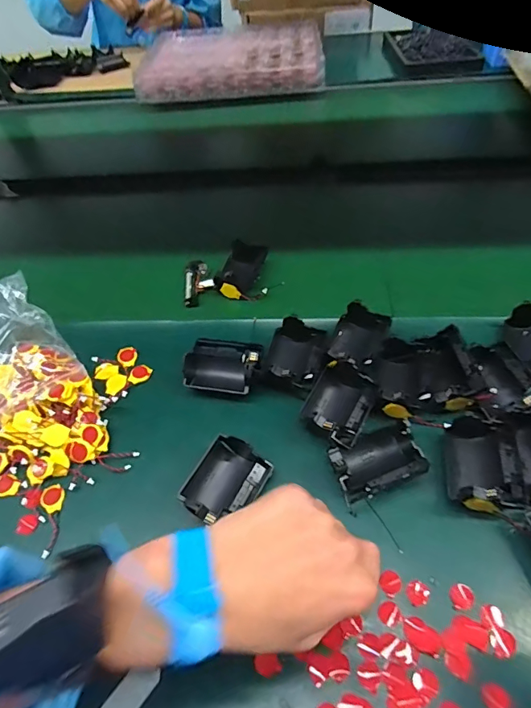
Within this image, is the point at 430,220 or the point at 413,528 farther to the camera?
the point at 430,220

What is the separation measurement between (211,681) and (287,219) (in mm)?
682

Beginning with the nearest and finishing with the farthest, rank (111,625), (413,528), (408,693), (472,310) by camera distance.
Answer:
(111,625), (408,693), (413,528), (472,310)

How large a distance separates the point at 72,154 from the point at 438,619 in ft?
3.594

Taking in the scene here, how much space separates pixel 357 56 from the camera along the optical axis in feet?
3.658

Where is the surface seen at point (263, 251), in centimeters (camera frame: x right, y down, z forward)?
(-0.2, -12.4, 54.1)

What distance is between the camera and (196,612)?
0.212 m

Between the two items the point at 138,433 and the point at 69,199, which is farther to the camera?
the point at 69,199

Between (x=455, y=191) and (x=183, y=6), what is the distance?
89.3 centimetres

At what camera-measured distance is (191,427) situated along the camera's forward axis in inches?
16.63

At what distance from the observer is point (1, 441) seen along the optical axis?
0.407 metres

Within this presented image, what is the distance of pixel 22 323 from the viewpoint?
43.8 cm

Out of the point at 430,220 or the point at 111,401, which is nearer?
the point at 111,401

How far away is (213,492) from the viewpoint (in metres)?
0.368

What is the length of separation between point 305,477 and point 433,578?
0.120m

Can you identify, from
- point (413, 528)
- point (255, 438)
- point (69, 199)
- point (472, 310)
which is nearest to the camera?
point (413, 528)

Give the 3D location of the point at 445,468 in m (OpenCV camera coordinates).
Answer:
(0.151, 0.097, 0.378)

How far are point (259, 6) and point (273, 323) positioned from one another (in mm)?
966

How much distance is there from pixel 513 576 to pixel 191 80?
35.88 inches

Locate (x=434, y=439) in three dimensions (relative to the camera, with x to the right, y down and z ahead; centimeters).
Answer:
(14.9, 7.5, 39.5)

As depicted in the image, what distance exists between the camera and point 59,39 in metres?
1.228

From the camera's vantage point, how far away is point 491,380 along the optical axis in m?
0.417

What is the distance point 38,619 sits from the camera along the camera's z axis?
17.9 cm
